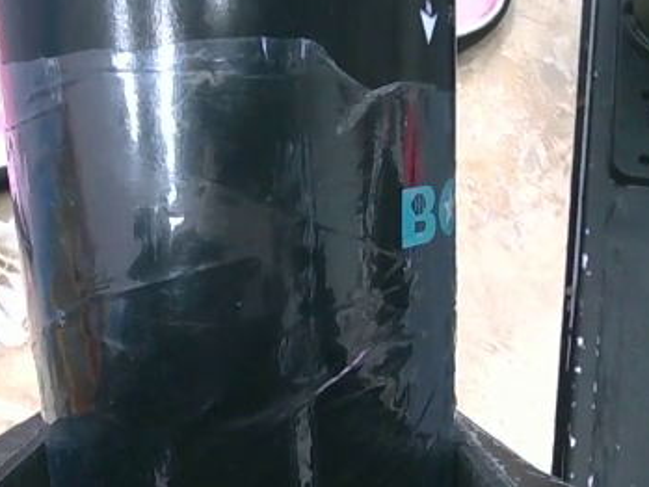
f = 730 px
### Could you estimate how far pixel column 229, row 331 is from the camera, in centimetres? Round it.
Its depth is about 8 centimetres.

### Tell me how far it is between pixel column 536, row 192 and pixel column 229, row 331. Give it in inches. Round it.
Around 13 inches, point to point.

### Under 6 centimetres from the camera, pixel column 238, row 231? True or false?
False

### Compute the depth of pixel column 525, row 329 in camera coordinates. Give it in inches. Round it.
Approximately 14 inches.

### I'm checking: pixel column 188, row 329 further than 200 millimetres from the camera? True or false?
False

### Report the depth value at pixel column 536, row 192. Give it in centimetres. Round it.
Somewhere near 38 centimetres.

